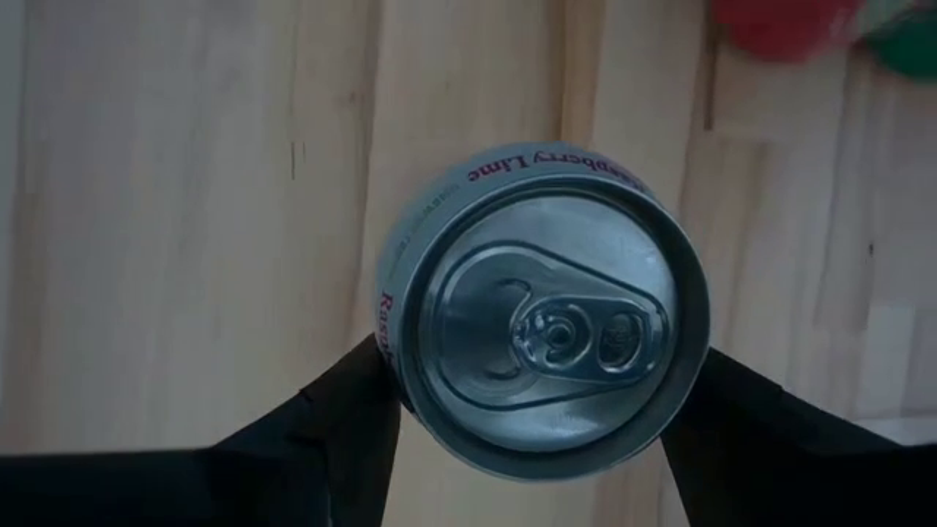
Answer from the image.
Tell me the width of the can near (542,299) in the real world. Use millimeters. 54 millimeters.
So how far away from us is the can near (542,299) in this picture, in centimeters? 8 centimeters.
